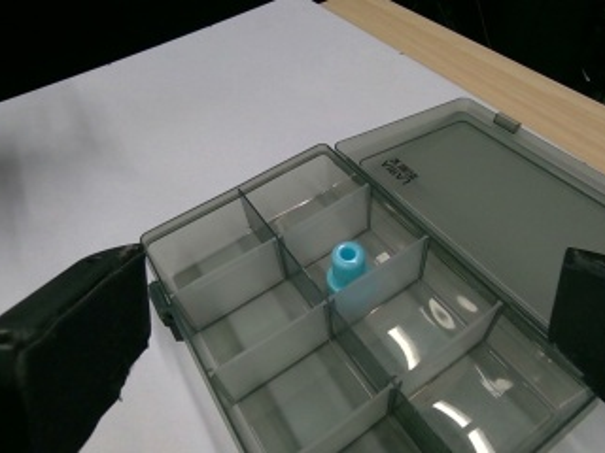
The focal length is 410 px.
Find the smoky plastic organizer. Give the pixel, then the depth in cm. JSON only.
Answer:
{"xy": [286, 340], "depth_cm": 19.7}

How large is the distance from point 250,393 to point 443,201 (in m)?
0.166

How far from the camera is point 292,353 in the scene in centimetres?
21.0

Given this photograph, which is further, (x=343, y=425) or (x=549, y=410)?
(x=549, y=410)

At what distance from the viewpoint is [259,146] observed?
341 mm

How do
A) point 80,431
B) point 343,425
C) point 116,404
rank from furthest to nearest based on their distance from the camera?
1. point 116,404
2. point 343,425
3. point 80,431

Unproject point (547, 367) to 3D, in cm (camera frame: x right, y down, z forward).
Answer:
(11.2, 6.4, 18.5)

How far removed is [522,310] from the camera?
184 millimetres

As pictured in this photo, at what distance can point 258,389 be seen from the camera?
0.700 feet

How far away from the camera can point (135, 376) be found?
0.228 metres

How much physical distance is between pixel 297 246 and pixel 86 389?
17.6cm

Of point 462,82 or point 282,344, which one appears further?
point 462,82

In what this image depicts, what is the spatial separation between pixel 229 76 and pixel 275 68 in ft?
0.154

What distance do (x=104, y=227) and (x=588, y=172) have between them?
0.342 meters

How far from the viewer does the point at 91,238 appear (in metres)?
0.300

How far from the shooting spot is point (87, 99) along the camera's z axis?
16.78 inches

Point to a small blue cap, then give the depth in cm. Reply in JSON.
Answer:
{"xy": [348, 265], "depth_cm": 21.1}

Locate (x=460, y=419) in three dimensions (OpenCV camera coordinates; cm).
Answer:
(7.5, 9.2, 19.2)

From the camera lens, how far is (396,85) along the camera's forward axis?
36.9 cm
